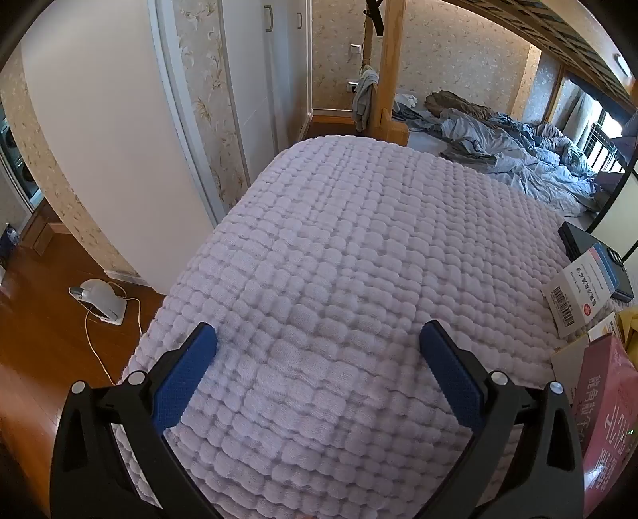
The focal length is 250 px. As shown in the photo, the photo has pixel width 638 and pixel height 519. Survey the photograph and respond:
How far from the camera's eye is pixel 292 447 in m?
0.081

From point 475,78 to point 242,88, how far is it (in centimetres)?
226.9

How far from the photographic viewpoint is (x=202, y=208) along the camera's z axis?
52.0 cm

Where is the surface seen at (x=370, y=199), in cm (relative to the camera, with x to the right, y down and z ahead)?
(3.8, -4.3, 16.5)

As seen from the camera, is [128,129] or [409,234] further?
[128,129]

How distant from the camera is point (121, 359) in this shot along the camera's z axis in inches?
32.55

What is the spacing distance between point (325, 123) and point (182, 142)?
1.910m

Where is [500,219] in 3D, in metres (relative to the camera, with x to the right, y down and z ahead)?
(0.151, -0.034, 0.157)

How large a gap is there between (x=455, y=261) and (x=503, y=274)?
4.0cm

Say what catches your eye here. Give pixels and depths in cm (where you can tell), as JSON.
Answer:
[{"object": "white medicine box", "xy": [578, 288]}, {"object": "wooden floor", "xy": [44, 343]}, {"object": "dark flat box", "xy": [579, 239]}, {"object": "lilac waffle-textured blanket", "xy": [359, 248], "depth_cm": 14.1}, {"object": "pink carton", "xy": [606, 403]}, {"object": "small white appliance", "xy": [102, 300]}]

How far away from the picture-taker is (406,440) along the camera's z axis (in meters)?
0.081

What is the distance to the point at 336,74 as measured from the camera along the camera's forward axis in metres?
1.699

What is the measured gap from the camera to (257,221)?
0.154 metres

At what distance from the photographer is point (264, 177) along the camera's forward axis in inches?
7.14

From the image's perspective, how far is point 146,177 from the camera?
0.441 metres

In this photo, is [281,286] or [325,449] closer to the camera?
[325,449]

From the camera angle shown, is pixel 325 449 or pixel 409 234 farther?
pixel 409 234

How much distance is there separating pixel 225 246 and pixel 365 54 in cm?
213.6
